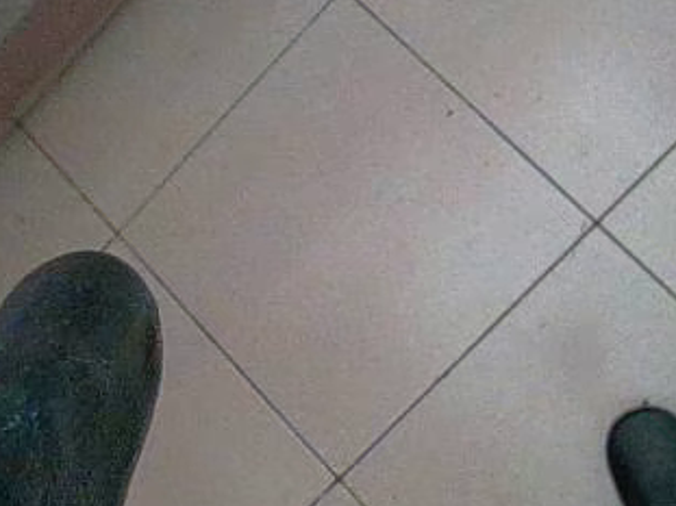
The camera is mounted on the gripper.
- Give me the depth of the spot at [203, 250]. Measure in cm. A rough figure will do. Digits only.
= 77
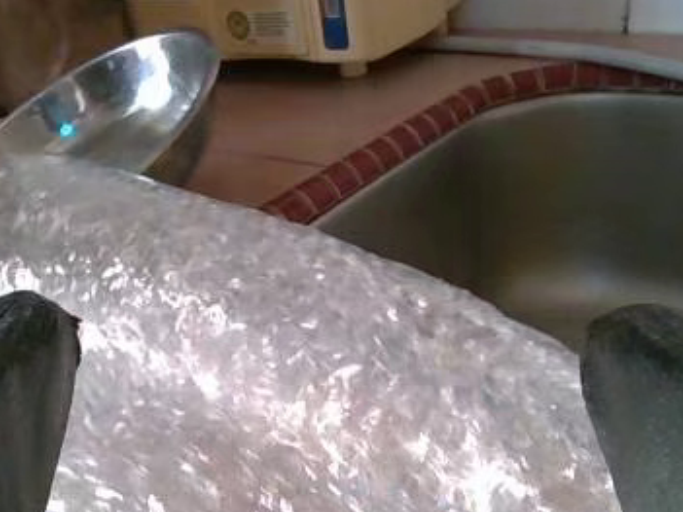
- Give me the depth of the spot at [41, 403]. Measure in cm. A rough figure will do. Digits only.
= 8
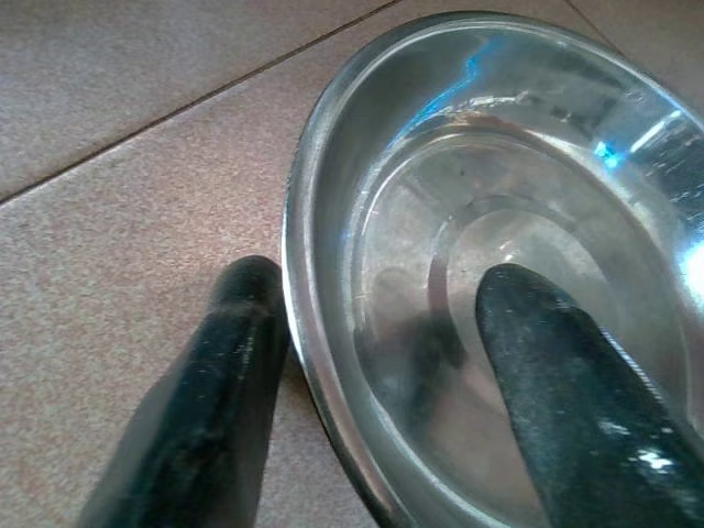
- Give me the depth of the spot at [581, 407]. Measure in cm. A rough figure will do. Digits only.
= 6
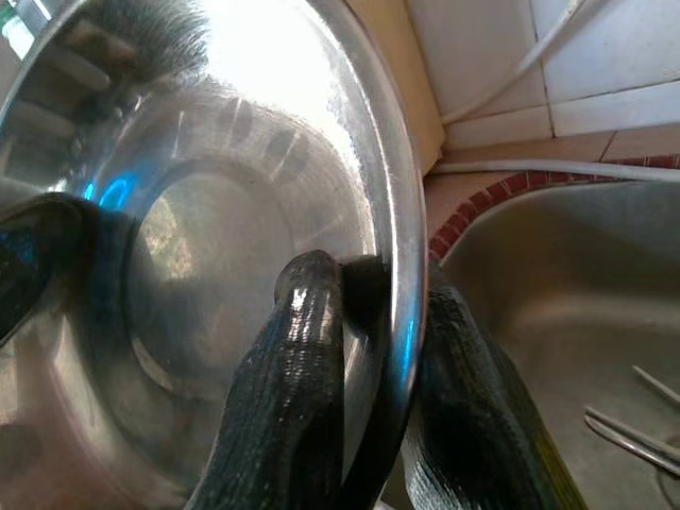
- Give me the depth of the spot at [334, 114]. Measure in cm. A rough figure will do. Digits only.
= 10
